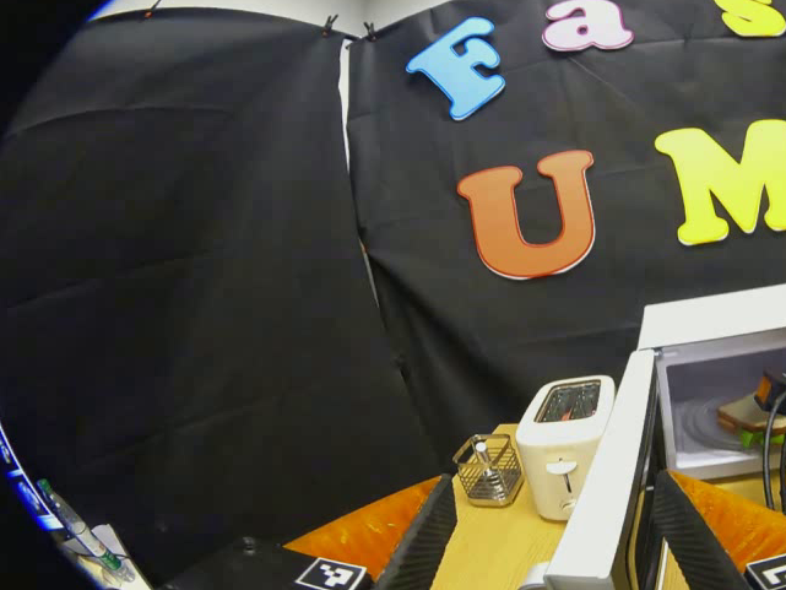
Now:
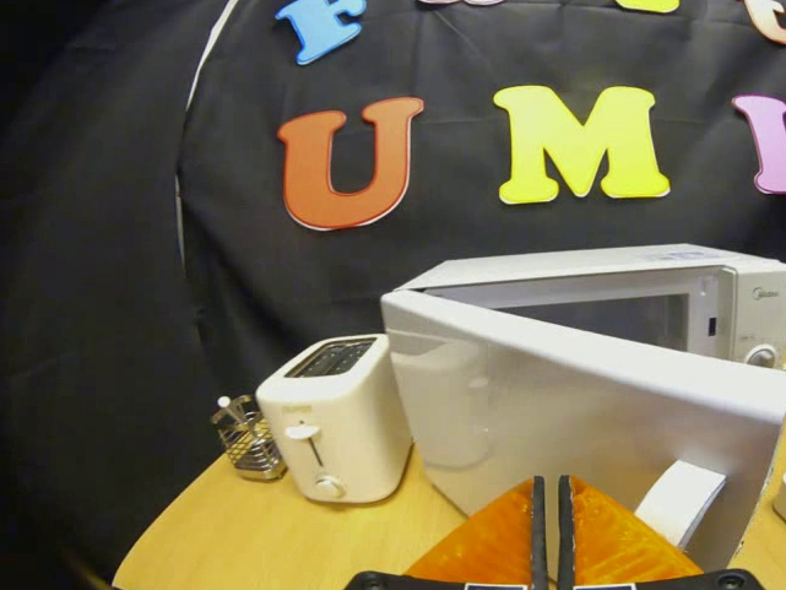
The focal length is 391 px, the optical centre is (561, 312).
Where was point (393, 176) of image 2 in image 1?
[579, 226]
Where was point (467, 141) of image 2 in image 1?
[639, 188]
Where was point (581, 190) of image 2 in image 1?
[749, 226]
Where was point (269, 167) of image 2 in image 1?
[457, 223]
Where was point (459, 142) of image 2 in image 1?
[632, 190]
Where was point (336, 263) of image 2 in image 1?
[535, 307]
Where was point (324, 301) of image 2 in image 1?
[526, 342]
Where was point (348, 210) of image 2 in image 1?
[544, 259]
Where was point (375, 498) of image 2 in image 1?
hidden
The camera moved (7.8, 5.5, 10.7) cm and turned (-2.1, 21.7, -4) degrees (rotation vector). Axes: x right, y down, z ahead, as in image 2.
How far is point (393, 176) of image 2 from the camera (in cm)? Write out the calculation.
In image 1: (579, 226)
Lens distortion: too large to triangulate
Depth by eye ≈ 68.7 cm
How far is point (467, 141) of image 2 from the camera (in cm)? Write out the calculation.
In image 1: (639, 188)
Lens distortion: too large to triangulate
Depth by eye ≈ 71.2 cm
